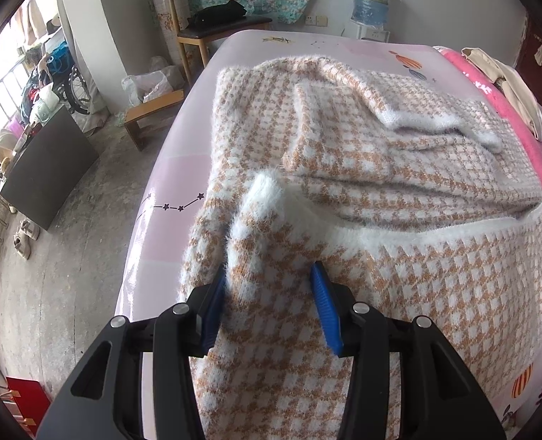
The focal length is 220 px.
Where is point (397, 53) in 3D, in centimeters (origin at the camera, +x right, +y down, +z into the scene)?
(30.5, -39.7, 34.2)

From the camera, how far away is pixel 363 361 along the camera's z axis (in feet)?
0.166

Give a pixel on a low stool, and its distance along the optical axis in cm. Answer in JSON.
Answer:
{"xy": [152, 109], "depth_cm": 75.6}

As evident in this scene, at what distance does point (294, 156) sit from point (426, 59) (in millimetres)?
546

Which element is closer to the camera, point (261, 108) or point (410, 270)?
point (410, 270)

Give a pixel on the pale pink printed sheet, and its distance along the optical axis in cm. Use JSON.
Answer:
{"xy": [177, 173], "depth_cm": 17.9}

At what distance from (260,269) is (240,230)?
2.2 centimetres

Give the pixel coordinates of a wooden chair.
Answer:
(216, 27)

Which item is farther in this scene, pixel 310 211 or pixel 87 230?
pixel 87 230

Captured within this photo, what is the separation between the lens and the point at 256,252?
4.24 inches

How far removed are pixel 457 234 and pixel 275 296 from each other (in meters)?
0.129

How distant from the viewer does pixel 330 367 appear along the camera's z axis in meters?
0.095

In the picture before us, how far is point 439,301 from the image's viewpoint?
0.098 m

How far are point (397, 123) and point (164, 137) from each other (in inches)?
40.08

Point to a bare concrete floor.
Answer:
[56, 272]

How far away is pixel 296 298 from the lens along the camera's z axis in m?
0.113

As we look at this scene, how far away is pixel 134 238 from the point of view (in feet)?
0.517

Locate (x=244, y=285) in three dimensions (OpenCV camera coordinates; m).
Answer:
(-0.013, 0.032, 0.102)

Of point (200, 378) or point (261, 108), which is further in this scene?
point (261, 108)

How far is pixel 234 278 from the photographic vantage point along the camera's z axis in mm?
103

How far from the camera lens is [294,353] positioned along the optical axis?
10.1cm
